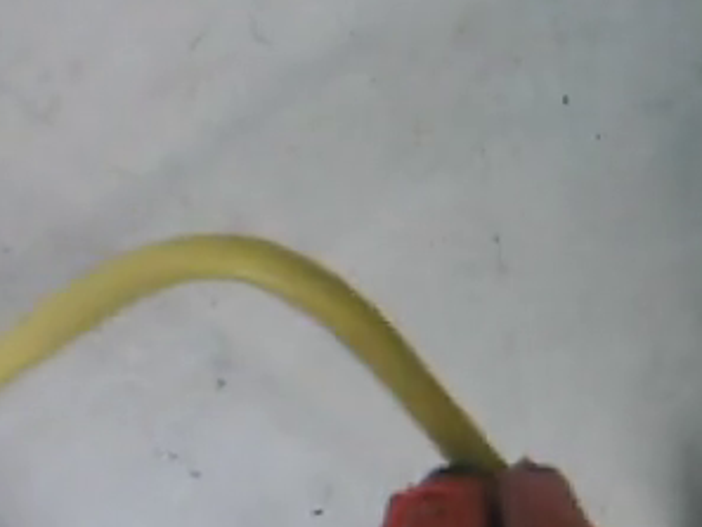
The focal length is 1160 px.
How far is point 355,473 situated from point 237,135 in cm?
5.6

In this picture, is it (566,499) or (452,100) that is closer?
(566,499)

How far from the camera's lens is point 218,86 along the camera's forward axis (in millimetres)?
185

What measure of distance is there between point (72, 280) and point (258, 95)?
0.133ft

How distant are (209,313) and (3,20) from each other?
0.055 meters

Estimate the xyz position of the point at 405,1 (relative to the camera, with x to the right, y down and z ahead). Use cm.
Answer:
(0.9, -4.1, 18.3)

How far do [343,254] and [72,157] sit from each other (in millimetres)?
44

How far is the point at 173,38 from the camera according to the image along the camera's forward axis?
185mm

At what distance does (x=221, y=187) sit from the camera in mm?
186

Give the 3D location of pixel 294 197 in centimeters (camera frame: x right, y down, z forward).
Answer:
(-0.9, -1.0, 18.5)

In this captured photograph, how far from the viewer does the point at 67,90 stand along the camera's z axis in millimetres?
186

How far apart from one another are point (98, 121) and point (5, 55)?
0.056ft

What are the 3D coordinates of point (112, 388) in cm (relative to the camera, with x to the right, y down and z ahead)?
(-3.7, 1.9, 18.7)

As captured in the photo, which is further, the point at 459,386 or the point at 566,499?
the point at 459,386

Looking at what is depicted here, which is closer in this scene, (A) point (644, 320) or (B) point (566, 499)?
(B) point (566, 499)

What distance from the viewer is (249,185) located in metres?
0.185

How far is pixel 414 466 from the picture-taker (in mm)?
185

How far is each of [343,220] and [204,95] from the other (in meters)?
0.029

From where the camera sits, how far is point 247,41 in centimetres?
18.5

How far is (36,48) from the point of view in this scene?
0.186m

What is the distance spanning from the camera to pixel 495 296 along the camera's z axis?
0.603 ft
